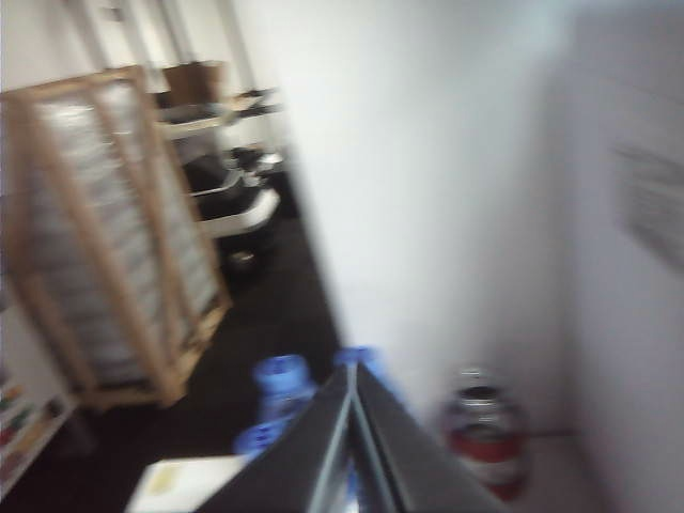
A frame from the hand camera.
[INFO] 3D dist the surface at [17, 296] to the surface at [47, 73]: 3.5 ft
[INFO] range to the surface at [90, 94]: 5.3 ft
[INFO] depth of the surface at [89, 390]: 5.8 ft
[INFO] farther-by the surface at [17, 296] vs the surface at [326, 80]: 3.8 ft
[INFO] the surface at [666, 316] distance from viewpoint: 0.8 ft
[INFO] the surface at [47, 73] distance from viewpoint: 6.6 ft
